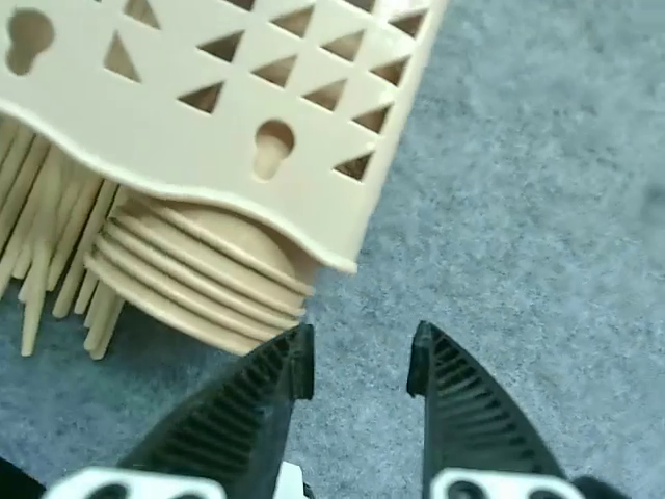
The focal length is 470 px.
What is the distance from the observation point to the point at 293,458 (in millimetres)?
216

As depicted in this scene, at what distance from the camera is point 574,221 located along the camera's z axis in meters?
0.23

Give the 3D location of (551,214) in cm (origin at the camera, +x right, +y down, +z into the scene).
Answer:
(9.8, -1.7, 22.3)

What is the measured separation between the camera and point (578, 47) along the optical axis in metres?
0.22

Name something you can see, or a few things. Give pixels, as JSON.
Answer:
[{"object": "cups", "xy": [197, 276]}]

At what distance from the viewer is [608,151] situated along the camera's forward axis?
0.23 meters

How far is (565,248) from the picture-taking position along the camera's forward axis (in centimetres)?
22.5

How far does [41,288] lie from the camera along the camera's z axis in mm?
195

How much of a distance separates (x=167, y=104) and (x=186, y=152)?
0.043 feet

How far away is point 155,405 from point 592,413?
0.21 m

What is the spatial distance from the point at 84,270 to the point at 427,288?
0.491 feet

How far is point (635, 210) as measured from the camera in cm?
22.9

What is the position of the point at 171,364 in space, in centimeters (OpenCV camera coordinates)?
(-7.6, 5.0, 20.5)

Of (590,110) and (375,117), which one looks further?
(590,110)

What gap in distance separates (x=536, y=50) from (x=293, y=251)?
6.27 inches

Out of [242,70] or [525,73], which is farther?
[525,73]

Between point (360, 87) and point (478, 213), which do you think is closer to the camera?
point (360, 87)

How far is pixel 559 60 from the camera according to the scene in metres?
0.22
